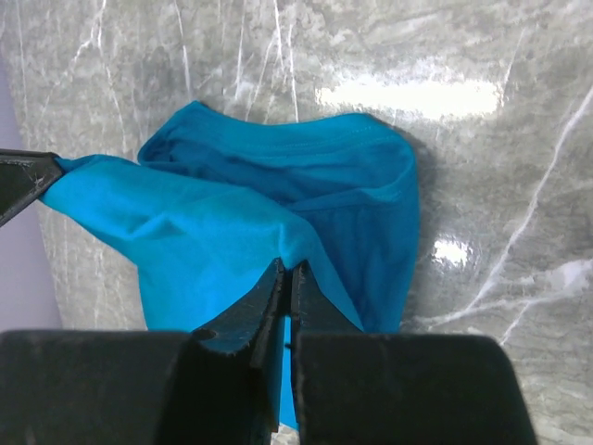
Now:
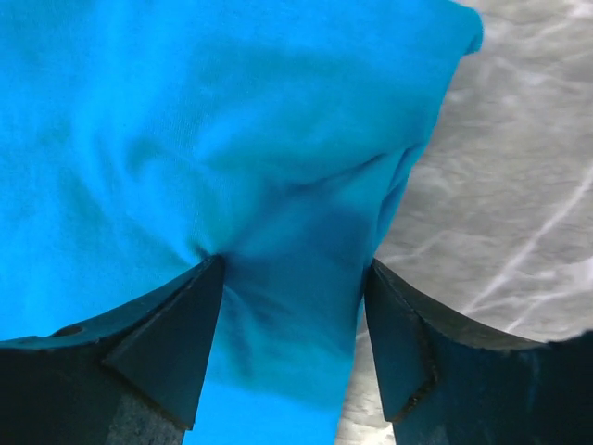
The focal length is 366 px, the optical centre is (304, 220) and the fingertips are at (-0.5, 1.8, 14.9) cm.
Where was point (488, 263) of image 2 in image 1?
[476, 270]
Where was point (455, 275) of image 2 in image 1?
[454, 279]
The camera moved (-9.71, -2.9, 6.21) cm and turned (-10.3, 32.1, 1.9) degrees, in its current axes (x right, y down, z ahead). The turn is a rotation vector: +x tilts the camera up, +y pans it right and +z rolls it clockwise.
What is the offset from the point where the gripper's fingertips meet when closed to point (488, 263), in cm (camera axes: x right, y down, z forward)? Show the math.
In image 1: (476, 270)
Lens distortion: small
Corrected for the turn = (476, 270) rotated by (10.3, -32.1, -1.9) degrees = (259, 199)
Disparity in x = 259 - 488 = -229 px
Pixels from centre = 259 - 304 = -45 px
Depth = (focal length * move right - pixels from centre * move ahead) / disparity = (366 * (-9.71) - (-45) * 6.21) / (-229) = (-3553.86 - (-279.45)) / (-229) = -3274.41 / (-229) = 14.3 cm
Right of the camera = (x - centre x) * depth / focal length = (488 - 304) * 14.3 / 366 = 7.2 cm
Down from the camera = (y - centre y) * depth / focal length = (263 - 220) * 14.3 / 366 = 1.7 cm
From the fingertips = (right, down, depth) - fingertips = (7.2, 1.7, 14.3) - (-0.5, 1.8, 14.9) = (7.7, -0.1, -0.6) cm
Would closing now pinch that exact spot? no
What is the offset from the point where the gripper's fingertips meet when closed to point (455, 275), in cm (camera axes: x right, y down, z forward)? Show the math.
In image 1: (454, 279)
Lens distortion: small
Corrected for the turn = (454, 279) rotated by (10.3, -32.1, -1.9) degrees = (240, 208)
Disparity in x = 240 - 455 = -215 px
Pixels from centre = 240 - 304 = -64 px
Depth = (focal length * move right - pixels from centre * move ahead) / disparity = (366 * (-9.71) - (-64) * 6.21) / (-215) = (-3553.86 - (-397.44)) / (-215) = -3156.42 / (-215) = 14.7 cm
Right of the camera = (x - centre x) * depth / focal length = (455 - 304) * 14.7 / 366 = 6.1 cm
Down from the camera = (y - centre y) * depth / focal length = (275 - 220) * 14.7 / 366 = 2.2 cm
From the fingertips = (right, down, depth) - fingertips = (6.1, 2.2, 14.7) - (-0.5, 1.8, 14.9) = (6.6, 0.4, -0.2) cm
Would closing now pinch that exact spot? no
